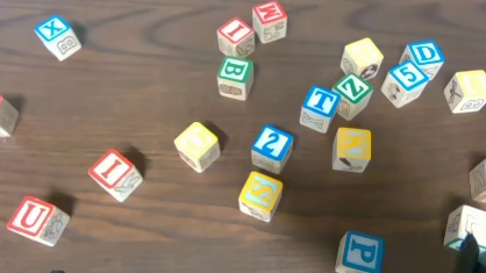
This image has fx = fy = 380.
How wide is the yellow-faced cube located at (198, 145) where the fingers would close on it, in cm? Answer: about 3.8 cm
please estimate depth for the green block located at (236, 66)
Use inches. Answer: about 15.0 in
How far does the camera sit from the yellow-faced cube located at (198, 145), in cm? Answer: about 34.2 cm
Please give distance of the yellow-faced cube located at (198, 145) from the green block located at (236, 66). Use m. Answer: about 0.096 m
